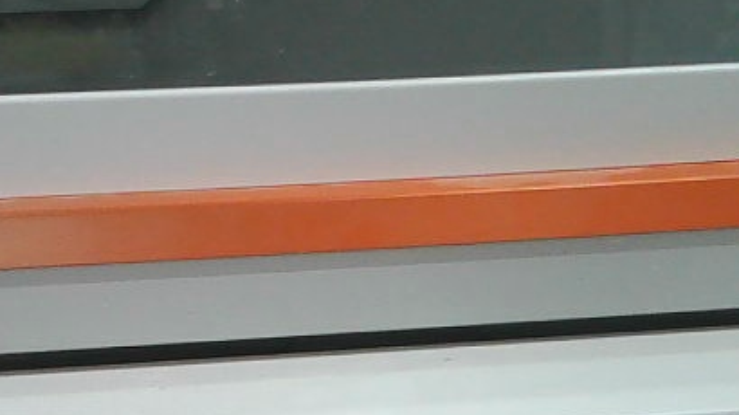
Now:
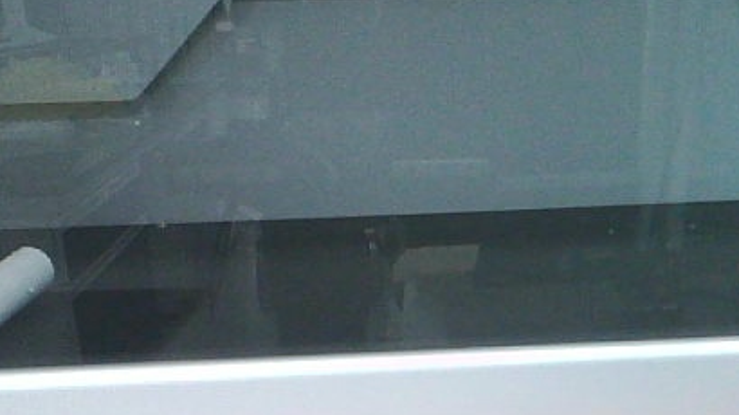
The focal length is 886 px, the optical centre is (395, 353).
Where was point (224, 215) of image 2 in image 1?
hidden
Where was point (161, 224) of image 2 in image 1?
hidden
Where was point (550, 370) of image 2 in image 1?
[499, 87]
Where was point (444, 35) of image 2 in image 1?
out of view
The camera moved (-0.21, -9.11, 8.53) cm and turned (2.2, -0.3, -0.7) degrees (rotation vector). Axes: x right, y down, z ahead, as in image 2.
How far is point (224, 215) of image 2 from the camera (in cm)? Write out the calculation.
Match in image 1: hidden, so can't triangulate
Estimated depth ~ 95.4 cm
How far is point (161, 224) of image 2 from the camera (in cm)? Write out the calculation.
Match in image 1: hidden, so can't triangulate
Estimated depth ~ 95.1 cm
